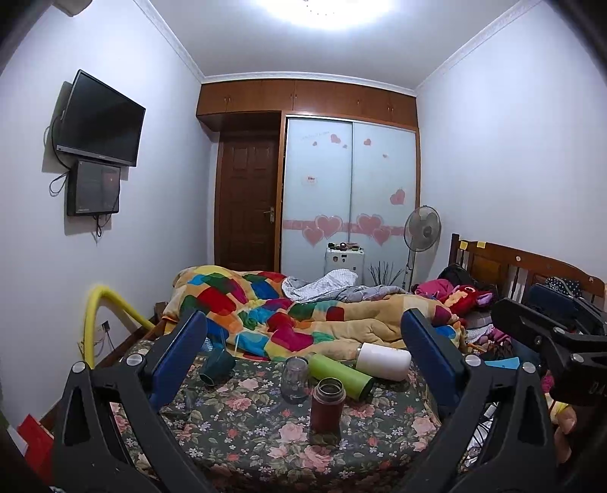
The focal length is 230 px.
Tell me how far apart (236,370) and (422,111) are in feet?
9.584

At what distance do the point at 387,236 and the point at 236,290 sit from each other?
6.128 feet

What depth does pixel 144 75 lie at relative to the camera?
1100 mm

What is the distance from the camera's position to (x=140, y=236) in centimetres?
150.2

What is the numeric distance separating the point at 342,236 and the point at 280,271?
30.24 inches

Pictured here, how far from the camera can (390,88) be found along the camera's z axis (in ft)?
7.193

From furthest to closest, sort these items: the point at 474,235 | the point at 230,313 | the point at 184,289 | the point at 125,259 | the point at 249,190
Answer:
the point at 249,190 > the point at 474,235 > the point at 125,259 > the point at 184,289 > the point at 230,313

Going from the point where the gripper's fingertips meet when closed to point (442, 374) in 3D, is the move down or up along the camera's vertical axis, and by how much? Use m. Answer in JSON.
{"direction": "down", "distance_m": 0.017}

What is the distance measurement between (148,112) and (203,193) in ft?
5.010

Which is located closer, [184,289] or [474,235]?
[184,289]

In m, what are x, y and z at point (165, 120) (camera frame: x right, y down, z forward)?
(-1.252, -1.117, 1.611)

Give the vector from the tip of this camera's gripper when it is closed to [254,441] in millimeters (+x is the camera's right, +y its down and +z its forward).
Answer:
(-96, 346, 190)

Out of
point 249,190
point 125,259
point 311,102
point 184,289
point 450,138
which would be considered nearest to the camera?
point 184,289

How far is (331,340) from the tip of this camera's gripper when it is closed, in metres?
0.815

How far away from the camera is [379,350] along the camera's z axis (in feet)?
1.700

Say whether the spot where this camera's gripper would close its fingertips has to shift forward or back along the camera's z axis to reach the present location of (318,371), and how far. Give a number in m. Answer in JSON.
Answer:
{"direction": "forward", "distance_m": 0.370}

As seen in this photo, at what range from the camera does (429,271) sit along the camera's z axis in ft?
7.123

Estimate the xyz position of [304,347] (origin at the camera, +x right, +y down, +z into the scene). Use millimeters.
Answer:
(-1, 375, 786)

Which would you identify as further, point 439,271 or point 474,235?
point 439,271

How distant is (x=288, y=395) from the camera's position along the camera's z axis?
46.2 cm

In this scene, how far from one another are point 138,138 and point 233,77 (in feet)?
5.145

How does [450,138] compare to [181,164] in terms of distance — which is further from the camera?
[181,164]

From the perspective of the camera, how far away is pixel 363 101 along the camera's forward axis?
2.239 metres

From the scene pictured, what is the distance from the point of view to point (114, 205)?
1065mm

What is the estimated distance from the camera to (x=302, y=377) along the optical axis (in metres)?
0.458

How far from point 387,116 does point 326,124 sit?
28.99 inches

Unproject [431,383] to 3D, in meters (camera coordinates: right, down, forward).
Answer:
(0.055, 0.060, 0.076)
